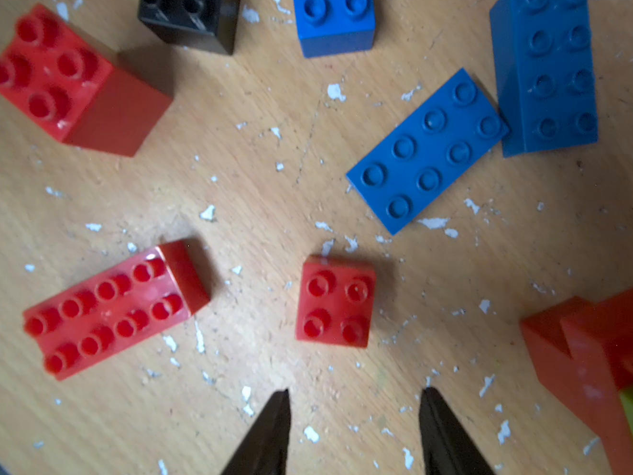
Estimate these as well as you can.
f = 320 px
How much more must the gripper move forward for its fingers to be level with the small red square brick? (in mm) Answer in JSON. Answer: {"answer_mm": 44}
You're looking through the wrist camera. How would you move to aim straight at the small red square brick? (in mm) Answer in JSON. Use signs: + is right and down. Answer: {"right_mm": -6, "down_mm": -1}
